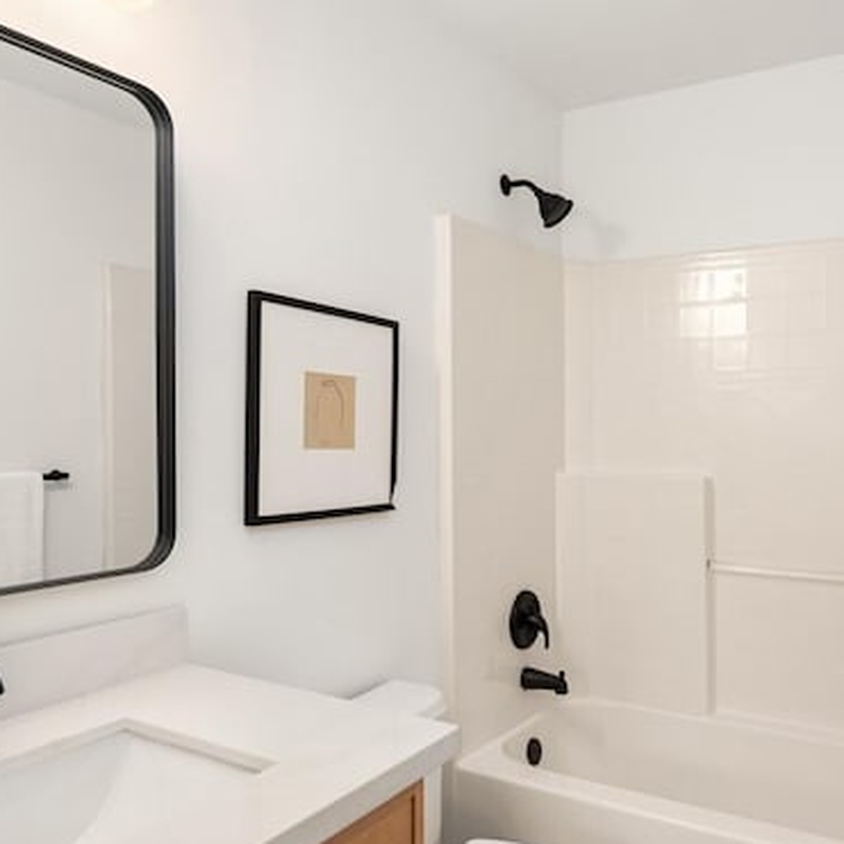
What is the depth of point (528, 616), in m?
2.566
